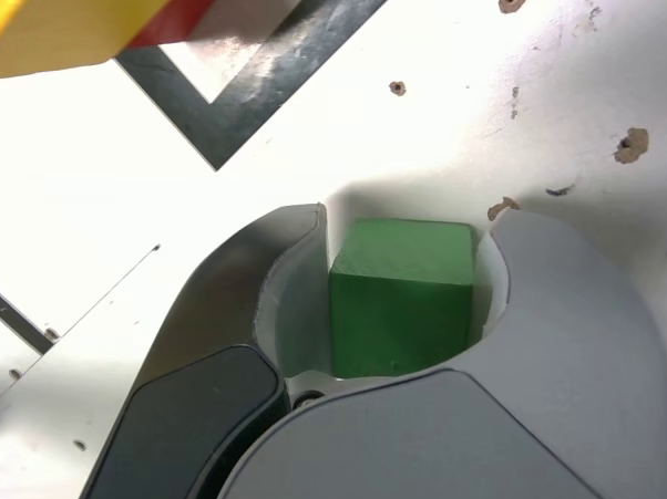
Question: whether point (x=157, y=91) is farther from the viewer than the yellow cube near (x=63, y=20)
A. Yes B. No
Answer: A

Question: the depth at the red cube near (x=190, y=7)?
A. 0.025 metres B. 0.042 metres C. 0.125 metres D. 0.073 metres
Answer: C

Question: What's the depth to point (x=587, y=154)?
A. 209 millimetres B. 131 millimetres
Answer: B

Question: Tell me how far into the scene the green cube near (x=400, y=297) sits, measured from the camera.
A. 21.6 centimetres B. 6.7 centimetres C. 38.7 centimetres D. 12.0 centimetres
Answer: D

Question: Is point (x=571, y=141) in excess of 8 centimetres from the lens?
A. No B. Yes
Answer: B

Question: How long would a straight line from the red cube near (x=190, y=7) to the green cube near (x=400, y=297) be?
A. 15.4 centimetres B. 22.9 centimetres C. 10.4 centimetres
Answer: C

